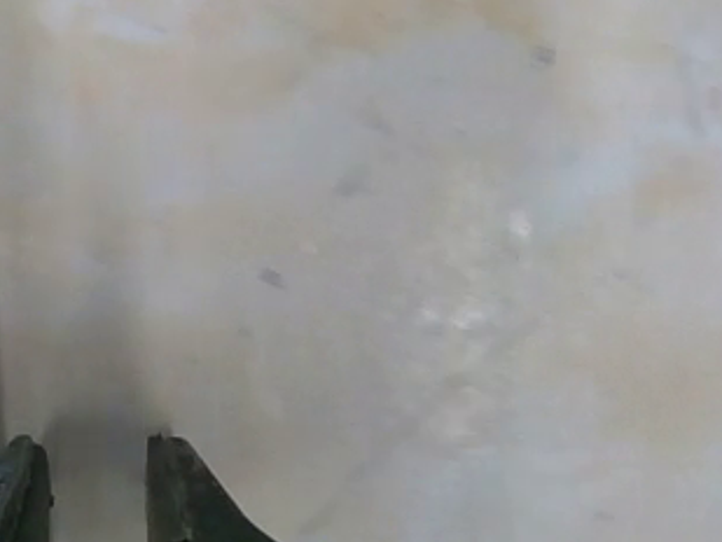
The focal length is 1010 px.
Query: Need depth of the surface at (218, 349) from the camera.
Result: From the viewpoint of this photo, the surface at (218, 349) is 5.9 inches away.
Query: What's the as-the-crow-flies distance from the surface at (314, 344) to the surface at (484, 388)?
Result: As the crow flies, the surface at (314, 344) to the surface at (484, 388) is 1.0 inches.
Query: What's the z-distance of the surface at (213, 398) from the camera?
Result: The distance between the camera and the surface at (213, 398) comes out to 5.9 inches.
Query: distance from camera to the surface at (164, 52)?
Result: The surface at (164, 52) sits 5.7 inches from the camera.
